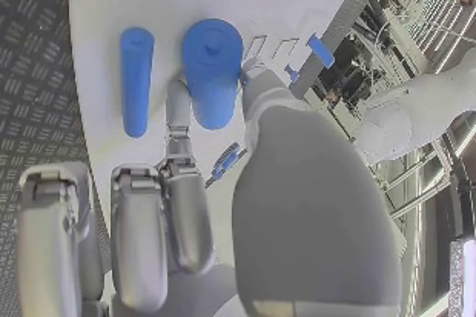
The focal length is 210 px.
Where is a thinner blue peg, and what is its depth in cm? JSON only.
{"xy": [135, 80], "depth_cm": 8.3}
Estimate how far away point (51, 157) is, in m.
0.09
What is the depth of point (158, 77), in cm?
11.7
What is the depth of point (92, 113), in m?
0.10
